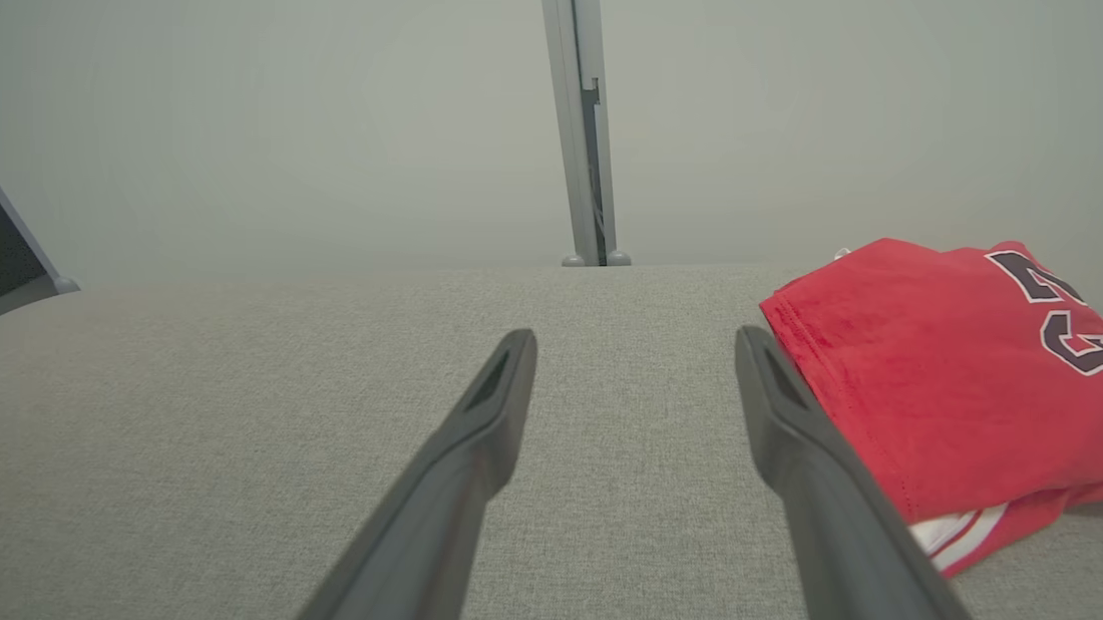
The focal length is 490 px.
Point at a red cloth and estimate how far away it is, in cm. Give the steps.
Position in the image: (993, 405)
Opposite edges: (886, 238), (1079, 503)
Span in the image = √((1079 − 886)² + (503 − 238)²) = 328 px
Physical span ≈ 17.4 cm
Depth = focal length × physical span ÷ span in the image = 490 × 17.4 ÷ 328 = 26.0 cm
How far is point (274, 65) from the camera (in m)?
0.700
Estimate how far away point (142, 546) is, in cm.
24.7
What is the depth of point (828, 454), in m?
0.075
